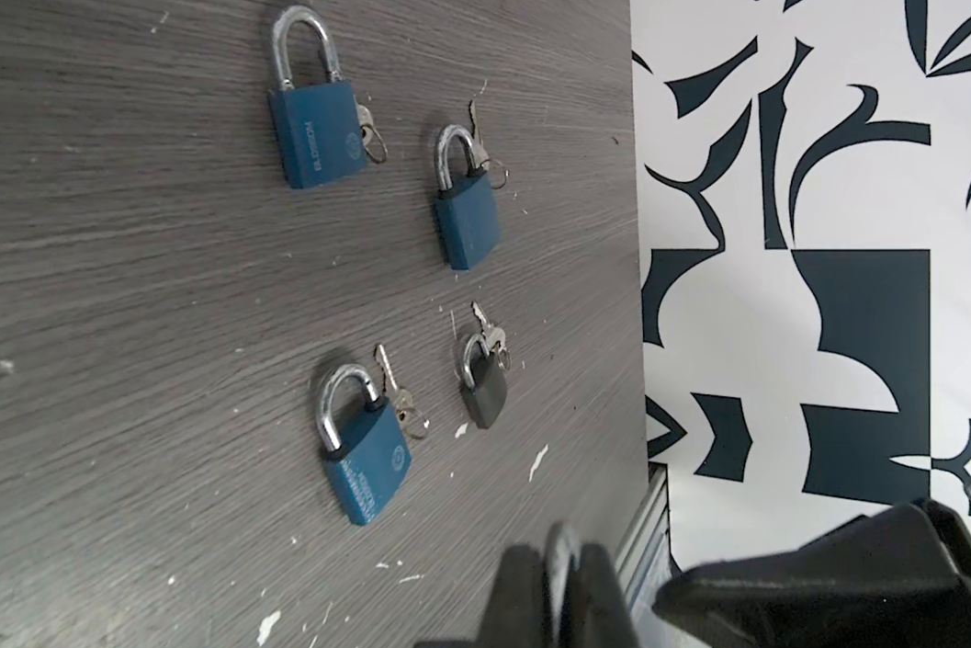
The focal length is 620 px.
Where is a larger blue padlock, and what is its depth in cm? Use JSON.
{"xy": [316, 116], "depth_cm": 23.6}
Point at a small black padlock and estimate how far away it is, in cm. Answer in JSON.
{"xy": [481, 365], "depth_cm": 36.1}
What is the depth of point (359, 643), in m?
0.274
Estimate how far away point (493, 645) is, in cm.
7.0
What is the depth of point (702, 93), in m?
0.712
